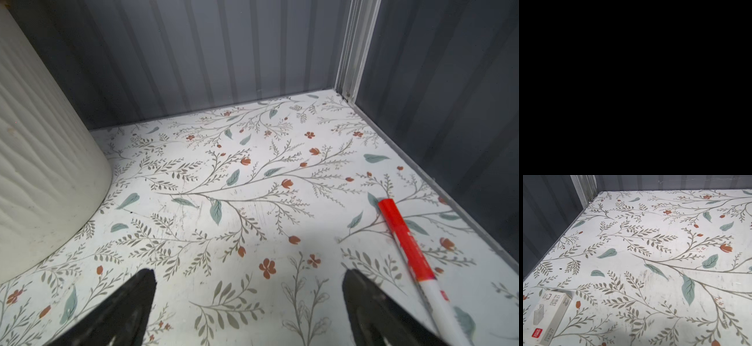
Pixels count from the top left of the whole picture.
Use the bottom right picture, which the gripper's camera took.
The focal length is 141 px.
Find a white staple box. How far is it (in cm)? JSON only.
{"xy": [551, 318], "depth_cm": 15.2}
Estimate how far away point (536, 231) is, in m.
0.301
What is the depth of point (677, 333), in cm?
14.1
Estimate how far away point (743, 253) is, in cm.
19.0
